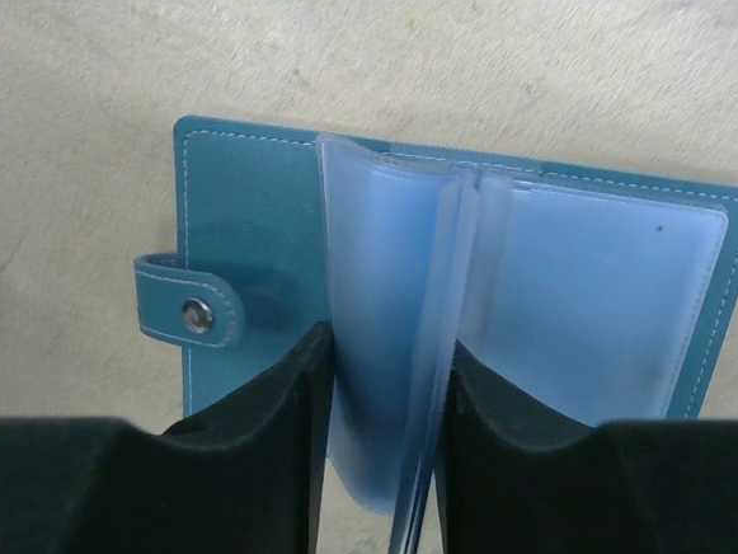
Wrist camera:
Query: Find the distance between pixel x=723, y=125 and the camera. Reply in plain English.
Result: From the viewpoint of this photo, pixel x=723, y=125 is 12.9 centimeters away.
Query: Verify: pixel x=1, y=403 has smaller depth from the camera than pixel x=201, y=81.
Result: nope
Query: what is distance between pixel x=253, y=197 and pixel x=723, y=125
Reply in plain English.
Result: The distance separating pixel x=253, y=197 and pixel x=723, y=125 is roughly 12.9 centimeters.
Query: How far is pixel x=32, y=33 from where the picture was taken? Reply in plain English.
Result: From where the picture was taken, pixel x=32, y=33 is about 14.2 centimeters away.
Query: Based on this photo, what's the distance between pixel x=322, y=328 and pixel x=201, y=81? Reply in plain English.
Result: The Euclidean distance from pixel x=322, y=328 to pixel x=201, y=81 measures 7.7 centimeters.
